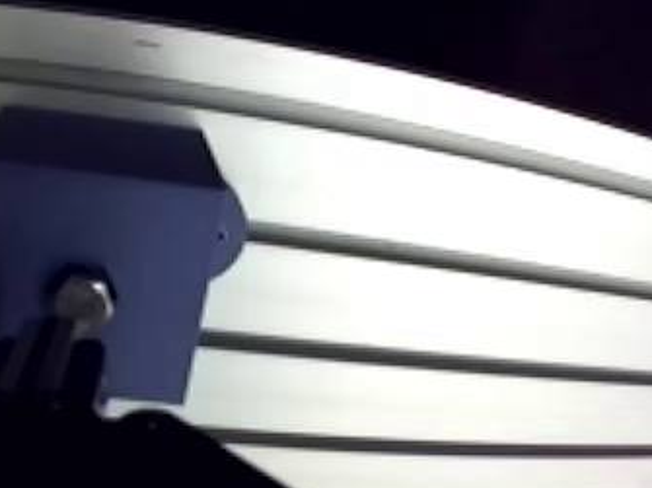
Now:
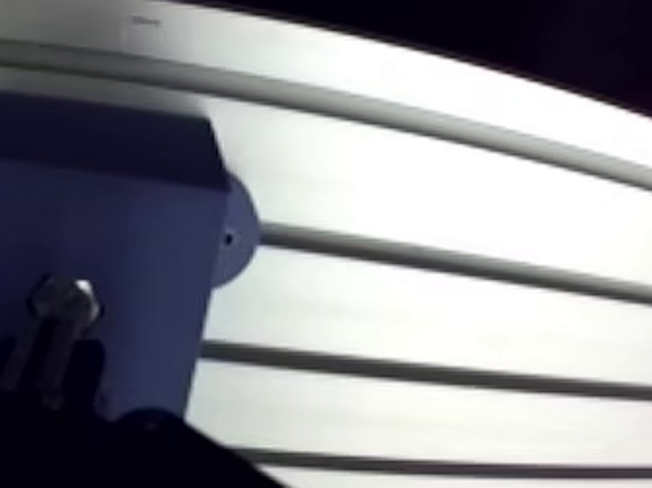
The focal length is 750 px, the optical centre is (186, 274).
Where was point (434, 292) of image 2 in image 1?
[407, 283]
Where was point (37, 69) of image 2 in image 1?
[50, 86]
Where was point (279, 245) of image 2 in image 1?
[264, 242]
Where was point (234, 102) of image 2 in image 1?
[226, 115]
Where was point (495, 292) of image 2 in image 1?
[462, 283]
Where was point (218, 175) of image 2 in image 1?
[214, 180]
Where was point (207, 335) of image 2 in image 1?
[204, 324]
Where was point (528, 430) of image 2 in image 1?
[497, 410]
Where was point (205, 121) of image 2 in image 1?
[199, 132]
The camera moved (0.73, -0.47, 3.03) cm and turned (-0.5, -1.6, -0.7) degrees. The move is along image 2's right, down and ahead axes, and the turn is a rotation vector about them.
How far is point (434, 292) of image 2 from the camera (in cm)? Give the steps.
Match in image 1: (407, 283)
Lens distortion: too large to triangulate
Estimated depth ≈ 27.5 cm
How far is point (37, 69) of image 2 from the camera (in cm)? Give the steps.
Match in image 1: (50, 86)
Lens distortion: too large to triangulate
Estimated depth ≈ 23.5 cm
